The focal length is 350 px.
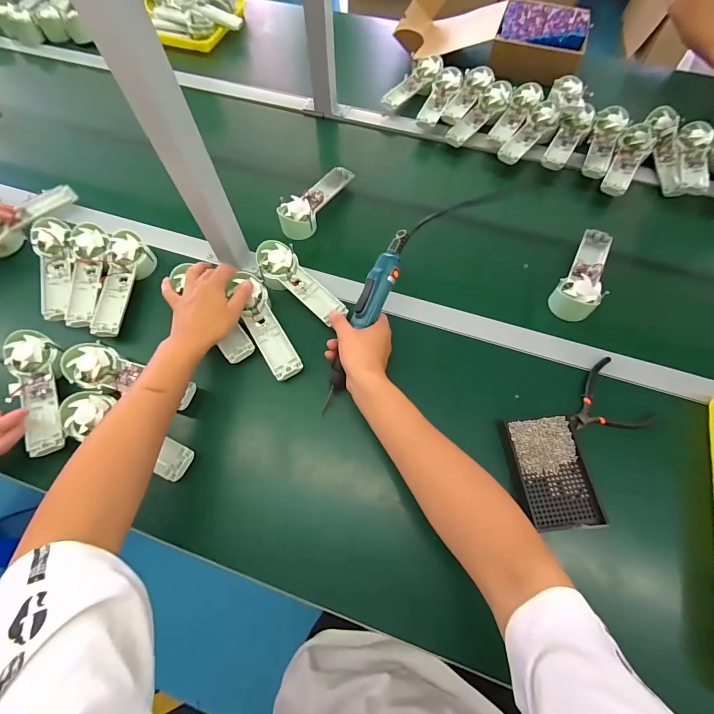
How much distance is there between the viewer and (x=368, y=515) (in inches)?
17.04

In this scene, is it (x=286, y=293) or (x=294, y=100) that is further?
(x=294, y=100)

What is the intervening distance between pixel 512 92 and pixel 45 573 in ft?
3.257

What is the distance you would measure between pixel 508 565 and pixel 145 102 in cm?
57.5

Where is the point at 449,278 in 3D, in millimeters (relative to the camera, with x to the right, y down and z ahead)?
(173, -146, 646)

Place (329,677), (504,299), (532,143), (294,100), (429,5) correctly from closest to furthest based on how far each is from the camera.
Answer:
(329,677)
(504,299)
(532,143)
(294,100)
(429,5)

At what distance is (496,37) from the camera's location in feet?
2.475

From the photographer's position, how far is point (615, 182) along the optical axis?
24.50 inches

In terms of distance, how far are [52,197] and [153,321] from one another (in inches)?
11.75

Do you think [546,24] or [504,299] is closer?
[504,299]

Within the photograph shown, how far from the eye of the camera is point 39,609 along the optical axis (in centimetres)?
24.4

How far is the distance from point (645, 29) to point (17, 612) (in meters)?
2.765

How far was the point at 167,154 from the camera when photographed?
1.326 feet

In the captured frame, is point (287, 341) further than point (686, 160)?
No

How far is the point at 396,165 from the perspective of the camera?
2.658 feet

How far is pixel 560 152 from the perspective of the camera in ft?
2.143

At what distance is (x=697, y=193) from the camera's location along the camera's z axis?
2.010 feet

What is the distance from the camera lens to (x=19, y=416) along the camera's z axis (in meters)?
0.443

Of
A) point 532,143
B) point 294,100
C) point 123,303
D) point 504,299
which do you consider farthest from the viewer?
point 294,100

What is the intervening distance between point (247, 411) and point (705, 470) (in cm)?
61.8

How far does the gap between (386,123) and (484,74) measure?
220mm

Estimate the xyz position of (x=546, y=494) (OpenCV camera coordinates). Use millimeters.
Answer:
(236, 171, 435)

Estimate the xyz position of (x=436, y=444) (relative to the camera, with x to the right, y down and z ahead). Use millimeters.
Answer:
(86, 95, 378)
